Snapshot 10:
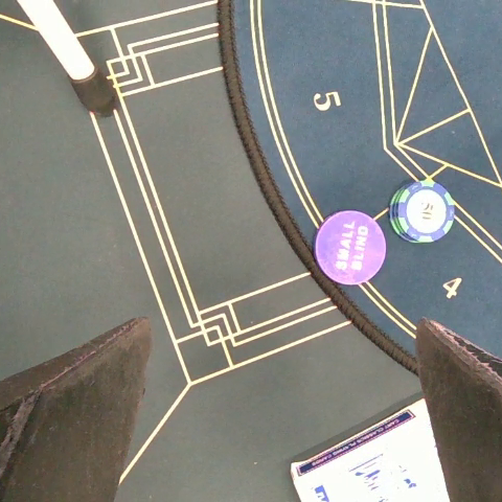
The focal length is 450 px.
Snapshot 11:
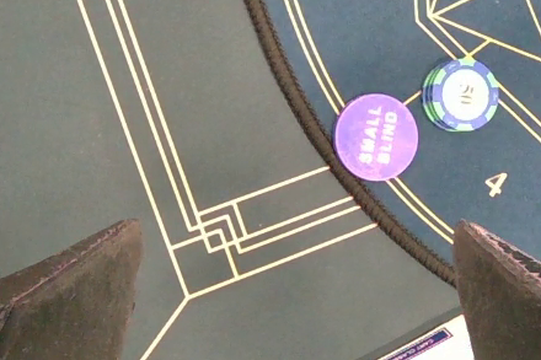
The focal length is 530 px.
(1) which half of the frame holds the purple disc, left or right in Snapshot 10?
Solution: right
